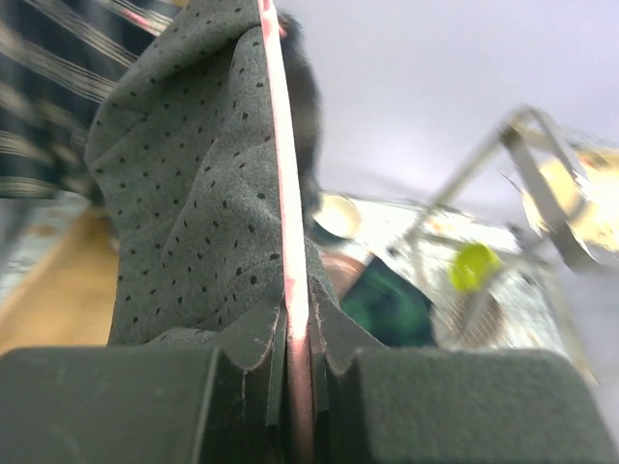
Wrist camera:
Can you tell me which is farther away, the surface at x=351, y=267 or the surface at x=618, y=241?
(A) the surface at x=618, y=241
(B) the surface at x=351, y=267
B
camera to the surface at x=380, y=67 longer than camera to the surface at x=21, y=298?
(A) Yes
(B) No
A
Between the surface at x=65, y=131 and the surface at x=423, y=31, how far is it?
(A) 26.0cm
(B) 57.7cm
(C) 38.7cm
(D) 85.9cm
B
